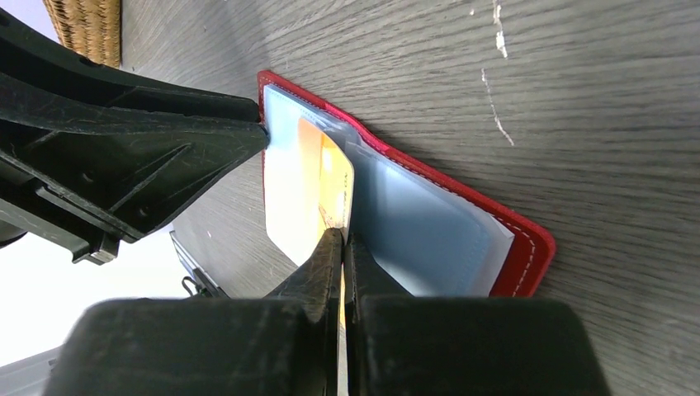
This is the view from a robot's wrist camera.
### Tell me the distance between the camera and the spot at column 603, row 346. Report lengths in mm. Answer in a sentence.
Measured from the camera, the spot at column 603, row 346 is 91mm away.

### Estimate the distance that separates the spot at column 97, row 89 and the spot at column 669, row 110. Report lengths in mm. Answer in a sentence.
The distance of the spot at column 97, row 89 from the spot at column 669, row 110 is about 202mm.

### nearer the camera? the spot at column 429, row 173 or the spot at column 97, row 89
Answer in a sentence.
For the spot at column 429, row 173 versus the spot at column 97, row 89, closer to the camera is the spot at column 429, row 173.

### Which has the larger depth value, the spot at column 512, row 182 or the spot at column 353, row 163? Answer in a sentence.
Seen from the camera, of the spot at column 512, row 182 and the spot at column 353, row 163 the further one is the spot at column 353, row 163.

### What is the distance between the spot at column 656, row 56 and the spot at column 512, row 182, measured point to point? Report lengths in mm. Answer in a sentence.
The 3D distance between the spot at column 656, row 56 and the spot at column 512, row 182 comes to 40mm.

